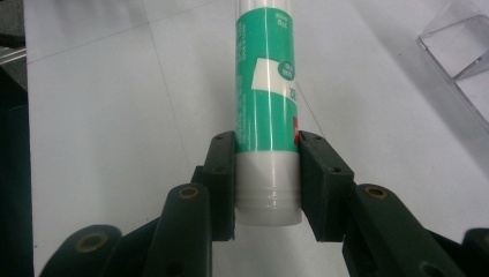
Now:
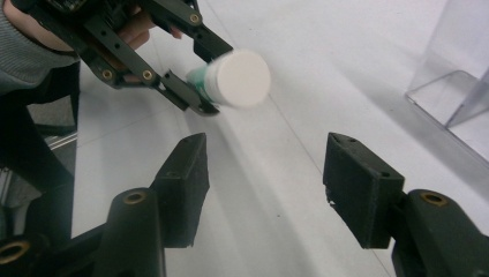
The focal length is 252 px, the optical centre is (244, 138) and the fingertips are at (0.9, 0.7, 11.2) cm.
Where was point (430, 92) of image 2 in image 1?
[446, 39]
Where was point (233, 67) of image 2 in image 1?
out of view
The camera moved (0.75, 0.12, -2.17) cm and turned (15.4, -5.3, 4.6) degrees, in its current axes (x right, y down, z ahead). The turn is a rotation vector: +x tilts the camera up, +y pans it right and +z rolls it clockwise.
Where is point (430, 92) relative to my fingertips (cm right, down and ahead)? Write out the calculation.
Same point in image 1: (446, 39)
Lens distortion: small
Corrected for the turn = (446, 39) rotated by (-15.4, 5.3, -4.6) degrees = (463, 90)
Shift in x = 463 − 430 = 33 px
Pixels from centre = 463 − 244 = 219 px
Depth = (focal length × move right − pixels from centre × move ahead) / shift = (252 × 0.75 − 219 × (-2.17)) / 33 = (189 − (-475.23)) / 33 = 664.23 / 33 = 20.1 cm
Right of the camera ≈ 15.1 cm
Down from the camera ≈ -3.7 cm
Offset = (right, down, depth) − fingertips = (15.1, -3.7, 20.1) − (0.9, 0.7, 11.2) = (14.2, -4.4, 8.9) cm
Would the fingertips close on that exact spot? no
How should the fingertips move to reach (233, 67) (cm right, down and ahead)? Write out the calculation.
Same point in image 1: out of view, so can't triangulate
Estimated depth ≈ 11.2 cm
Right of the camera = (x − centre x) × depth / focal length = (233 − 244) × 11.2 / 252 = -0.5 cm
Down from the camera = (y − centre y) × depth / focal length = (67 − 138) × 11.2 / 252 = -3.2 cm
Offset = (right, down, depth) − fingertips = (-0.5, -3.2, 11.2) − (0.9, 0.7, 11.2) = (-1.4, -3.9, 0.0) cm
Would the fingertips close on that exact spot? no
